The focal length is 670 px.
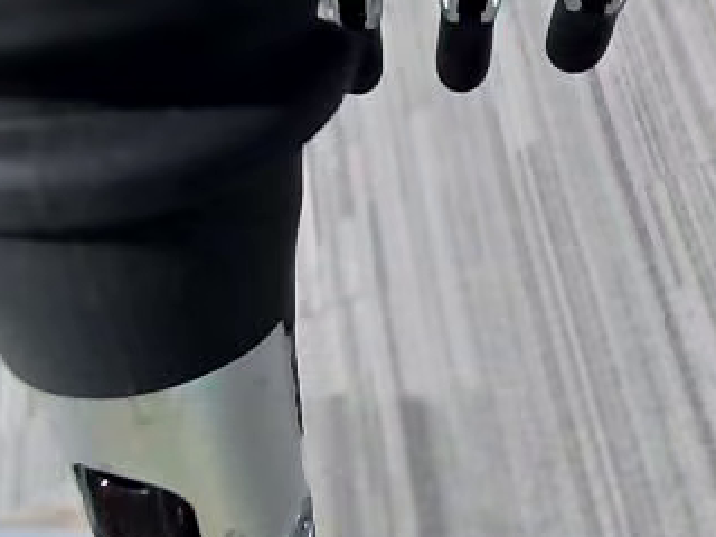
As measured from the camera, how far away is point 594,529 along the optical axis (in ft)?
1.838

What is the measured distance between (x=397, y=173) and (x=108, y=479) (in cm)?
72.2

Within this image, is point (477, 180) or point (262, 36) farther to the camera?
point (477, 180)

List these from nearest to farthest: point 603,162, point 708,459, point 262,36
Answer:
1. point 262,36
2. point 708,459
3. point 603,162

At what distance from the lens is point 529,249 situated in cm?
65.2

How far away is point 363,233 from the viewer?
78.9cm

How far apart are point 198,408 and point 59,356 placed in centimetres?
1.4

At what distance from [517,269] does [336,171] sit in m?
0.283

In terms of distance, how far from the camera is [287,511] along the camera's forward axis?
79mm

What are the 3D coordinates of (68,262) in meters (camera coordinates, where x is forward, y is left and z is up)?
(0.057, 0.024, 0.001)

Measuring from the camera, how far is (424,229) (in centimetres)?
73.7

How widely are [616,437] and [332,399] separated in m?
0.314

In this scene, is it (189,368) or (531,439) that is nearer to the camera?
(189,368)

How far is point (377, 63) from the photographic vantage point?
0.490 ft

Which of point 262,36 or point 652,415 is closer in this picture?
point 262,36

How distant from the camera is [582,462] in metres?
0.577

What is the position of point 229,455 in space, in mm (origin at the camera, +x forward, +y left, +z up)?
(71, 13, -19)

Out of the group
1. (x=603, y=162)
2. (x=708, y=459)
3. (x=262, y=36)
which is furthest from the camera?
(x=603, y=162)

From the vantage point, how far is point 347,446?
736 millimetres

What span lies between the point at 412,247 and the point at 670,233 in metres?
0.265

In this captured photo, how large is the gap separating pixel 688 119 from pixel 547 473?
32.9 cm

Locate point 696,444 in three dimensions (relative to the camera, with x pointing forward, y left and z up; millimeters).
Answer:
(526, -260, -134)

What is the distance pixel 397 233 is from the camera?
760 mm
